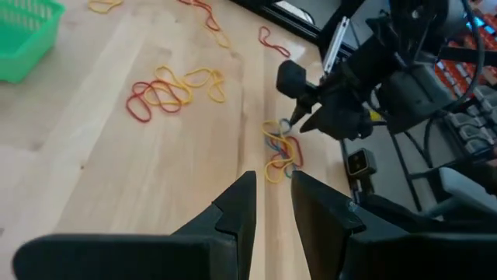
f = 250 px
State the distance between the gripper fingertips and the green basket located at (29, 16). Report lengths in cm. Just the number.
39.9
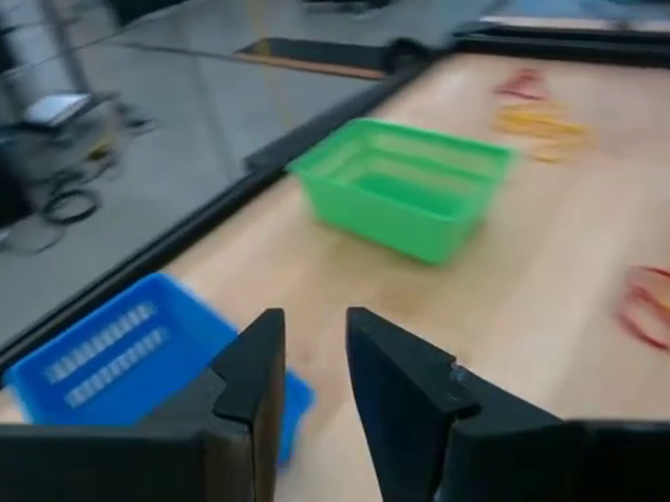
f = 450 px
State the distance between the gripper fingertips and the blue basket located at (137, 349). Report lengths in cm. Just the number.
23.8
